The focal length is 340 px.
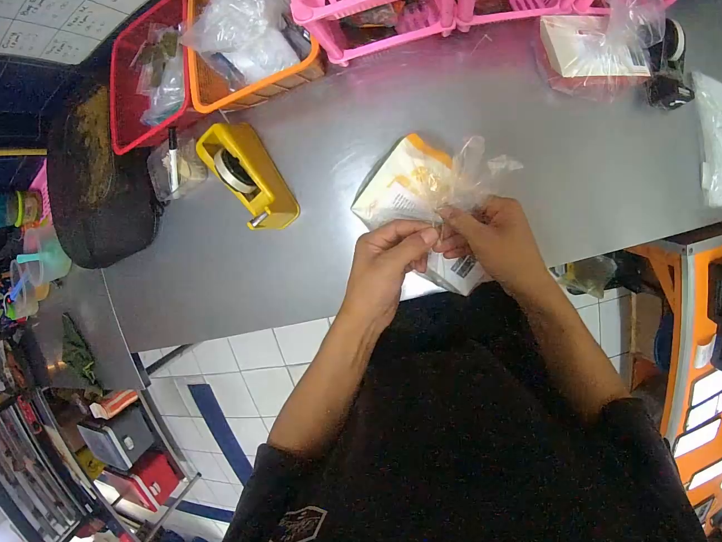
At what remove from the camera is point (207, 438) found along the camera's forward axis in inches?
75.64

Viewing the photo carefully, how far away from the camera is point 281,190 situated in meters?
0.552

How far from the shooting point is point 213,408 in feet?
6.066

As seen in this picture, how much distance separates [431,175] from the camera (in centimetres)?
36.0

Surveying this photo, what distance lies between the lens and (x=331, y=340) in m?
0.358

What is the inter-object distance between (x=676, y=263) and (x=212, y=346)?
194.2cm

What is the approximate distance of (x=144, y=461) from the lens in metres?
1.788

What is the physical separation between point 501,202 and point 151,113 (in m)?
0.639

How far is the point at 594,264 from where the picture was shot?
92.9 centimetres

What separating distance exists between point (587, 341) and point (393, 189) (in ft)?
0.891

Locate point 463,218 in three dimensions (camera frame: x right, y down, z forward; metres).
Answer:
(0.098, -0.051, 0.317)

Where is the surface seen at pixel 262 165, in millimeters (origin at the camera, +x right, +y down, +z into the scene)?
(-166, -174, 539)

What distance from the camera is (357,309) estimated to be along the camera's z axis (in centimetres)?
34.2

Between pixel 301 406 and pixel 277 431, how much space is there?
0.172 feet

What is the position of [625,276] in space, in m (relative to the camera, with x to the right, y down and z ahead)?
(0.858, 0.016, 0.875)

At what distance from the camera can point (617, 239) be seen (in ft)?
1.595
